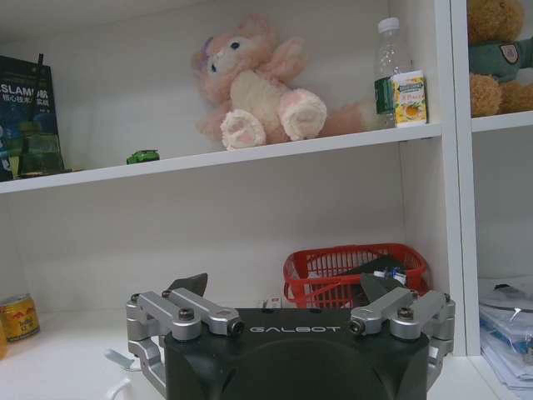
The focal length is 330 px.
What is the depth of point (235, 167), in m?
0.73
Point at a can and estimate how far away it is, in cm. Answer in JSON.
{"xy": [18, 317], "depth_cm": 70.8}
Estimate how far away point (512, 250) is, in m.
0.68
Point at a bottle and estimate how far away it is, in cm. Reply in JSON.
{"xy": [389, 67], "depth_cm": 52.8}
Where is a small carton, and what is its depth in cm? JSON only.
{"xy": [410, 97], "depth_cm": 48.3}
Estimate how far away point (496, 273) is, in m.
0.70
